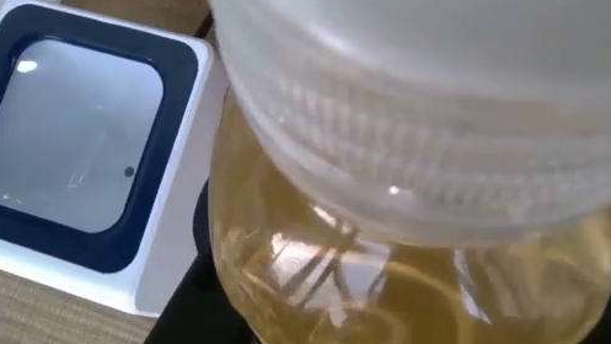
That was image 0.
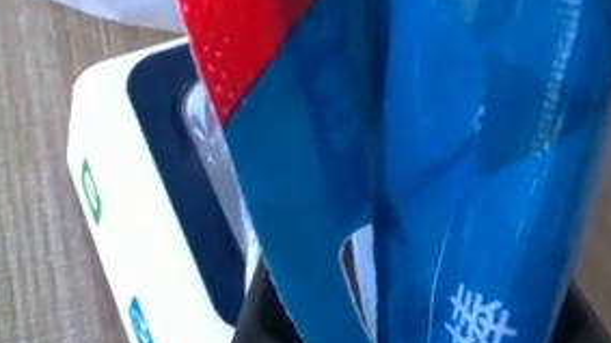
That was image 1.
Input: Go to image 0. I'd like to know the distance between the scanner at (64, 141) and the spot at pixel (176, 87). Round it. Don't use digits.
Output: five centimetres
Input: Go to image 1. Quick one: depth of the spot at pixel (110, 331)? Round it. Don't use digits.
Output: twenty-two centimetres
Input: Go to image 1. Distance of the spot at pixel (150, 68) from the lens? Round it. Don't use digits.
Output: nineteen centimetres
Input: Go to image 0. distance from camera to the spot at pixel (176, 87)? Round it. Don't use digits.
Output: fifteen centimetres
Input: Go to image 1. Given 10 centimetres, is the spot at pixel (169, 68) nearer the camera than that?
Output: no
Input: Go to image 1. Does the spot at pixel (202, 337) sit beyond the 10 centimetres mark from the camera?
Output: yes
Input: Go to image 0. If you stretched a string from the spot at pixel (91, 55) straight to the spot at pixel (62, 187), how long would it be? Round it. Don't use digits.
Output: five centimetres
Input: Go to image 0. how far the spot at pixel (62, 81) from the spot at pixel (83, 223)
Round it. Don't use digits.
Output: six centimetres
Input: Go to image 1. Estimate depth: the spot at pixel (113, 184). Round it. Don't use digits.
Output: nineteen centimetres
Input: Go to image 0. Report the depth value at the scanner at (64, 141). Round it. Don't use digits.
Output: sixteen centimetres
